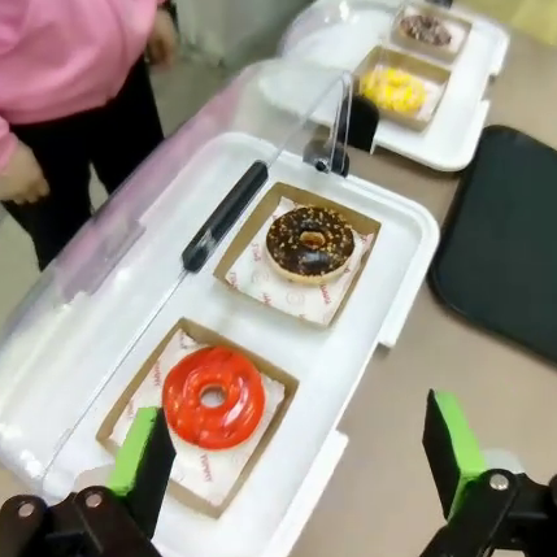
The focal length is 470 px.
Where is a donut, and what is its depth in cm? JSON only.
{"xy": [213, 369], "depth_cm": 41.3}
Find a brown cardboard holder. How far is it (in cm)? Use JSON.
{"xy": [199, 333], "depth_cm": 44.7}
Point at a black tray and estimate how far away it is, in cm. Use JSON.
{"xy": [530, 261], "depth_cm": 51.1}
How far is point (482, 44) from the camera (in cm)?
74.5
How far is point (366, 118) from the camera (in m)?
0.560
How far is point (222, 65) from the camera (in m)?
2.147
